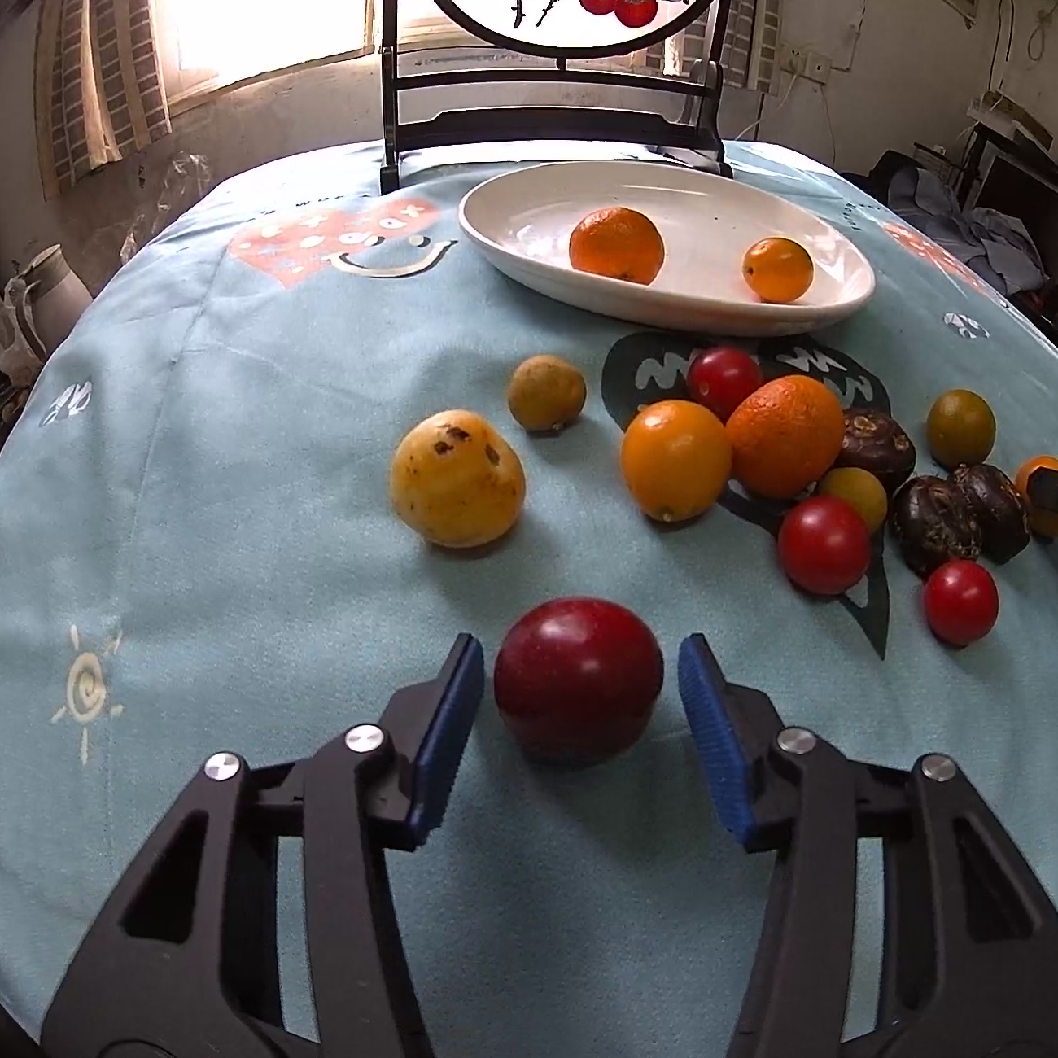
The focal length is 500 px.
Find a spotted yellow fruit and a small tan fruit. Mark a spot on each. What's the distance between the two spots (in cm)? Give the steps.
Spotted yellow fruit: pixel (454, 475), depth ~ 12.7 cm
Small tan fruit: pixel (548, 391), depth ~ 16.8 cm
Gap in the image plane ~ 3.9 cm
Depth gap = 16.8 - 12.7 = 4.1 cm
Total distance = sqrt(gap in the image plane**2 + depth gap**2) = sqrt(3.9**2 + 4.1**2) = 5.7 cm
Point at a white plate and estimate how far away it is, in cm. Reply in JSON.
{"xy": [522, 215], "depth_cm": 29.0}
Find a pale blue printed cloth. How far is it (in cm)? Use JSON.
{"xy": [187, 570], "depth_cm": 12.8}
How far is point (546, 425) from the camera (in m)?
0.174
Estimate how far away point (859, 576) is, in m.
0.135
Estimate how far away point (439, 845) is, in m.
0.096
